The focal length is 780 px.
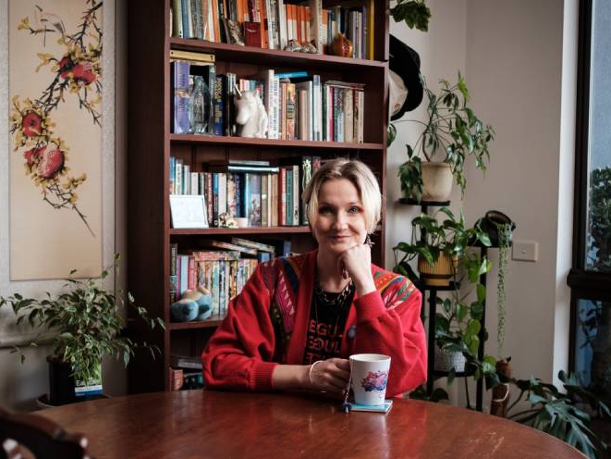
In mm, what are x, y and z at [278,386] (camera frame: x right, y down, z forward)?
(-61, 357, 1770)

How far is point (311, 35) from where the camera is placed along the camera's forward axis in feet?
10.8

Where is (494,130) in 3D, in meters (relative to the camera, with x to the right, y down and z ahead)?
(0.92, -0.48, 3.81)

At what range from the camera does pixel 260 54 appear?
3.08 metres

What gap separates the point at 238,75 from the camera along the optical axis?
129 inches

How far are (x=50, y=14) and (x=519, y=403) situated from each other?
2644mm

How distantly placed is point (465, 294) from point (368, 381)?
2.43m

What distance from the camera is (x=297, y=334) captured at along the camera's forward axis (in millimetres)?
1969

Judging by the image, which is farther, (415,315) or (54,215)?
(54,215)

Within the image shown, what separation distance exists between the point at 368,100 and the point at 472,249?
0.94 m

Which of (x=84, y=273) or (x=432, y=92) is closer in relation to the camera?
(x=84, y=273)

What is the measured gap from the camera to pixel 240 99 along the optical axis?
308 centimetres

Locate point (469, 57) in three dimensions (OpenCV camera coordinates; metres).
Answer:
(0.83, -0.87, 3.96)

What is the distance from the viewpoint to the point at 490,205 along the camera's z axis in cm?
386

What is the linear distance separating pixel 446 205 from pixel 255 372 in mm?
2077

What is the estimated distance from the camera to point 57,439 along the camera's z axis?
28.5 inches

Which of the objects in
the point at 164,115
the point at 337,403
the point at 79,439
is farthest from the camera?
the point at 164,115

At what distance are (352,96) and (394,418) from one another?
211 cm

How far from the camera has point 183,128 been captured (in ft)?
9.66

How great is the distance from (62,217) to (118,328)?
19.5 inches

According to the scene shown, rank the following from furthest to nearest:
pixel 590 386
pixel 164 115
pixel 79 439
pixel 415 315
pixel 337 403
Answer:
1. pixel 590 386
2. pixel 164 115
3. pixel 415 315
4. pixel 337 403
5. pixel 79 439

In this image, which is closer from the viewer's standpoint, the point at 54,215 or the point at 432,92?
the point at 54,215

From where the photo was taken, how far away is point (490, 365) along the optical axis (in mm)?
3375
